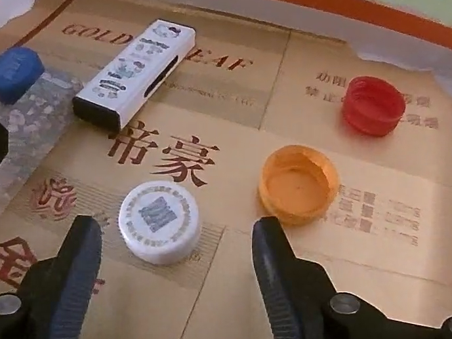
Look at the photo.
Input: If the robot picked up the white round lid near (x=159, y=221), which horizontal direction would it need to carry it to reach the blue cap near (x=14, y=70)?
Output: Left
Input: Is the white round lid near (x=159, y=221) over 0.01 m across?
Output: Yep
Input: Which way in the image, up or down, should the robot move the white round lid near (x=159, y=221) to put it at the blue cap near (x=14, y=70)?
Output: Up
